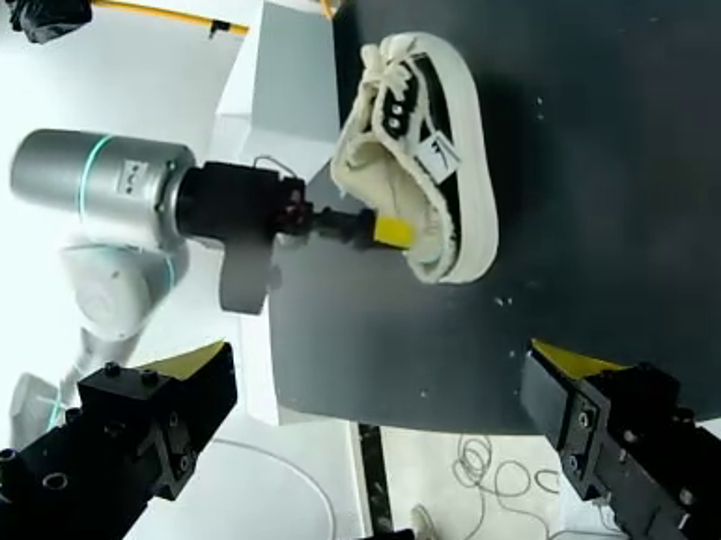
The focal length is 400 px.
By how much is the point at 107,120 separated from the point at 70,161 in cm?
156.8

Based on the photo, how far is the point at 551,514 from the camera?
3.158 ft

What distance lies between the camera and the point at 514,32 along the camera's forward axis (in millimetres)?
278

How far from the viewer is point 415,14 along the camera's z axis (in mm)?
406

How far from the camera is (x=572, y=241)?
24.5 centimetres

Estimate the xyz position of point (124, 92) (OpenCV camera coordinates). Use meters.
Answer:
(-1.120, -0.773, 1.461)

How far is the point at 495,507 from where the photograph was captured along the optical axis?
116.3 cm

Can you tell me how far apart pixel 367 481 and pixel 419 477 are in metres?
0.311

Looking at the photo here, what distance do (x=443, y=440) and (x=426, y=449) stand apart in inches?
4.86

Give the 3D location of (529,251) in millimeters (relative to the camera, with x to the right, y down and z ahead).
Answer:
(127, -12, 278)

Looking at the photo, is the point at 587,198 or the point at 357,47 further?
the point at 357,47

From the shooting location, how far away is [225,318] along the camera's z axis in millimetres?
1618

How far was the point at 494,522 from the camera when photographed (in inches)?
45.66

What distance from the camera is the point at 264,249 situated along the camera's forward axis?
286 mm

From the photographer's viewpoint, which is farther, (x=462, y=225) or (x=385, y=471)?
(x=385, y=471)

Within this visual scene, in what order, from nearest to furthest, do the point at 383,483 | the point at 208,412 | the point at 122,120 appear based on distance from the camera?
1. the point at 208,412
2. the point at 122,120
3. the point at 383,483

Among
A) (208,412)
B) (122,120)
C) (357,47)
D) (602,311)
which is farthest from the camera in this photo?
(122,120)

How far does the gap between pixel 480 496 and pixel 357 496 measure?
727 millimetres

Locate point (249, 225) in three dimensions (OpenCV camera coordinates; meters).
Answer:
(-0.081, -0.031, 0.278)

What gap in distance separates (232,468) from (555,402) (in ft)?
5.707

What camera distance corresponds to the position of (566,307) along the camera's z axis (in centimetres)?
24.8

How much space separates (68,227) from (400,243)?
0.990 feet

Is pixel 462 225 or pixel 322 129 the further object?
pixel 322 129
